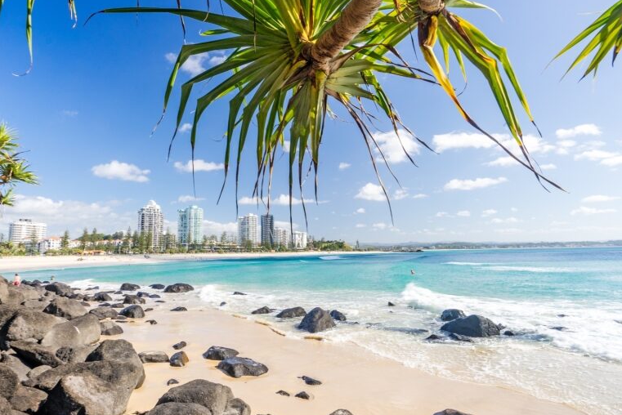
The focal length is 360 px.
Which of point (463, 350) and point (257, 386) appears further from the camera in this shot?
point (463, 350)

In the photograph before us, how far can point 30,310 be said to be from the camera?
250 inches

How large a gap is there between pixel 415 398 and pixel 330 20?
5285 mm

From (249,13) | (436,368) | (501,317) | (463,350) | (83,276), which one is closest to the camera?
(249,13)

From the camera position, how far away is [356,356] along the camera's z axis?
7.16 metres

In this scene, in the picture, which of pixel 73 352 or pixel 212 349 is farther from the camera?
pixel 212 349

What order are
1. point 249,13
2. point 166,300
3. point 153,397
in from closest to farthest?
point 249,13
point 153,397
point 166,300

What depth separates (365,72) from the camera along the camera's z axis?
1.73 meters

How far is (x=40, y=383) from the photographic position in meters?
3.68

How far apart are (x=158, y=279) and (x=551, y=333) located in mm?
24883

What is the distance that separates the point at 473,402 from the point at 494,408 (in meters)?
0.26

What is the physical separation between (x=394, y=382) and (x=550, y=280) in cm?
2113

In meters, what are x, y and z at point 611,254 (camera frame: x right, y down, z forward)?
(47.98, 7.33, 58.98)

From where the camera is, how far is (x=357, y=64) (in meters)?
1.32

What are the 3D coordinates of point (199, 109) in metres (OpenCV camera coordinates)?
(-0.48, -0.43, 1.50)

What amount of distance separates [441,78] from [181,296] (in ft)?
59.1

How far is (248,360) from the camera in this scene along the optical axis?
6.25m

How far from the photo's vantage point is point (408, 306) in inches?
525

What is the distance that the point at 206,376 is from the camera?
5748 mm

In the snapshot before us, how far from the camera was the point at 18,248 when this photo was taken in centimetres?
999

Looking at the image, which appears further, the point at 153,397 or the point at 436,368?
the point at 436,368

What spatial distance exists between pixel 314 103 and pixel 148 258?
75.0 m

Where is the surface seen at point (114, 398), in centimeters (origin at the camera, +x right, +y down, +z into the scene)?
(-202, 194, 367)
